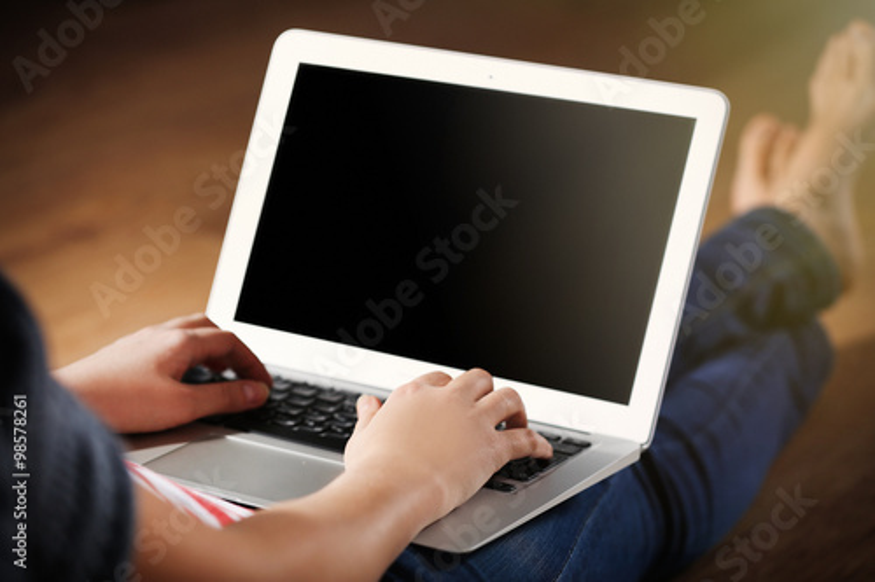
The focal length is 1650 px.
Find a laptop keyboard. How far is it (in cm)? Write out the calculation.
Location: (340, 420)
Endpoints: (182, 378), (585, 448)
Size in pixels = √((585 − 182)² + (448 − 378)²) = 409 px
True size ≈ 24.6 cm
Depth = focal length × true size ÷ size in pixels = 1650 × 24.6 ÷ 409 = 99.2 cm
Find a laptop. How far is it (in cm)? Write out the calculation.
Location: (452, 261)
Endpoints: (137, 439), (720, 140)
Size in pixels = √((720 − 137)² + (439 − 140)²) = 655 px
True size ≈ 41.7 cm
Depth = focal length × true size ÷ size in pixels = 1650 × 41.7 ÷ 655 = 105.0 cm
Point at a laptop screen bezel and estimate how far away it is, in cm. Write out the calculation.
Location: (490, 79)
Endpoints: (238, 184), (693, 247)
Size in pixels = √((693 − 238)² + (247 − 184)²) = 459 px
True size ≈ 29.3 cm
Depth = focal length × true size ÷ size in pixels = 1650 × 29.3 ÷ 459 = 105.3 cm
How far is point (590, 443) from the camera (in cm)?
98.0
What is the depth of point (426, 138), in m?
1.069
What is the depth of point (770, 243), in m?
1.321
